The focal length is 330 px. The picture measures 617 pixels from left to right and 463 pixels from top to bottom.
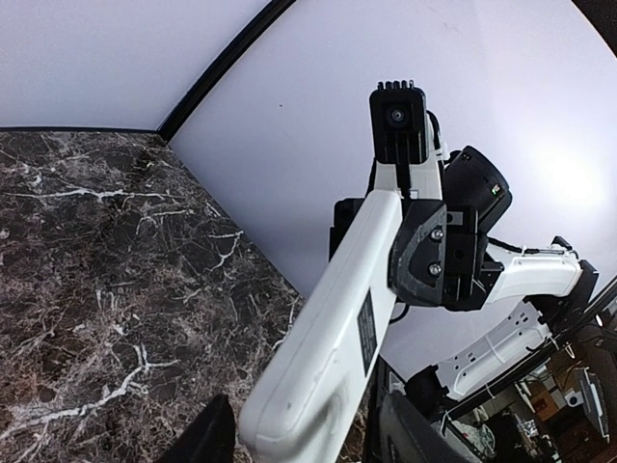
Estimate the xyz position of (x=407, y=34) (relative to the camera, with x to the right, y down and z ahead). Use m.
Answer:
(0.222, -0.413, 0.579)

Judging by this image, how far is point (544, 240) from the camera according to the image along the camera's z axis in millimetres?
588

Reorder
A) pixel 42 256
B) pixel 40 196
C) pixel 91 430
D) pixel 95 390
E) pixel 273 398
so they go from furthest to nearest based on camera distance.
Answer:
pixel 40 196
pixel 42 256
pixel 95 390
pixel 91 430
pixel 273 398

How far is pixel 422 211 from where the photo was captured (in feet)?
0.58

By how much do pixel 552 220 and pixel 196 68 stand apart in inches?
33.33

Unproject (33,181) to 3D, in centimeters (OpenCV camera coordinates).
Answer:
(-33.7, -6.5, 32.0)

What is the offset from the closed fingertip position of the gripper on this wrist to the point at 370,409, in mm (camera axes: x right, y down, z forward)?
(128, 274, 456)

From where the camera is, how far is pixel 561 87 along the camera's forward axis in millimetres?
510

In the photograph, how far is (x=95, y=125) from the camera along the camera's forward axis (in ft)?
1.72

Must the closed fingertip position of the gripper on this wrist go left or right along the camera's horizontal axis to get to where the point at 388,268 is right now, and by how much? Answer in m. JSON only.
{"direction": "right", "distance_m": 0.036}

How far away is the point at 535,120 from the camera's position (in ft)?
1.79

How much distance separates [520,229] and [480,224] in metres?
0.45

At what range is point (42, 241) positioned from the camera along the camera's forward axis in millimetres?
288

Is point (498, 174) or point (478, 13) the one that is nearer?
point (498, 174)

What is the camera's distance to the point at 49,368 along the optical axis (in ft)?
0.70

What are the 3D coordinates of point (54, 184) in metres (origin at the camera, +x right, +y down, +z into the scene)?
(-0.322, -0.063, 0.348)

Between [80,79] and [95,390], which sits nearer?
[95,390]

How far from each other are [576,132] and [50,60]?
0.97 metres

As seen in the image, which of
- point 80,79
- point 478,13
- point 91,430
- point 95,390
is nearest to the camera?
point 91,430

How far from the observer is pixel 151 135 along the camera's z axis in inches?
25.41

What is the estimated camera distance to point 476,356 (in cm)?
45.0

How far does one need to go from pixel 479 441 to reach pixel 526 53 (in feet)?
11.94

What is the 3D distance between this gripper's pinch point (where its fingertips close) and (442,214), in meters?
0.14

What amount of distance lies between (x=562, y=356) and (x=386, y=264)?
2.757 feet

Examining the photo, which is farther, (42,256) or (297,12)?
(297,12)

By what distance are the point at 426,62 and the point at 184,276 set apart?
604mm

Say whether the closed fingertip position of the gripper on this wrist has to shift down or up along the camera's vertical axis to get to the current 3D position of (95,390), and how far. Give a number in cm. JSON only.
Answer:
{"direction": "down", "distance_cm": 8.9}
